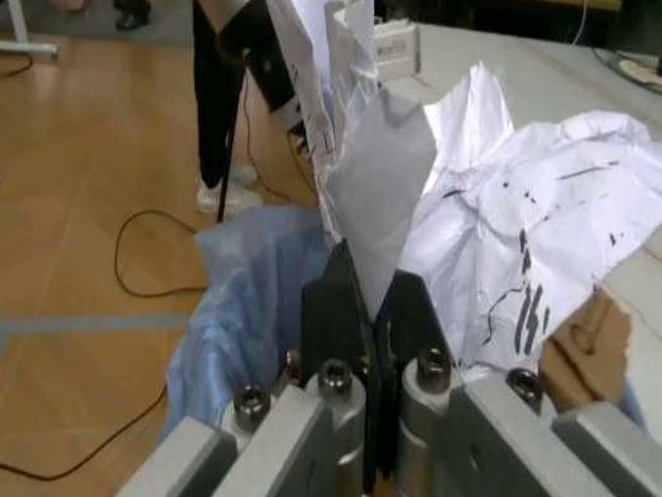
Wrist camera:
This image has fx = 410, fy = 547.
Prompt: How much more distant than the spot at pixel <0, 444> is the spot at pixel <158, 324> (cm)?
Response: 31.2

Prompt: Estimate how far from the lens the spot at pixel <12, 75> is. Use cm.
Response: 225.7

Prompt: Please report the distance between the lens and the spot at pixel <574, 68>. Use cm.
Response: 81.3

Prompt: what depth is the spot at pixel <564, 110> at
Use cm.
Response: 63.8

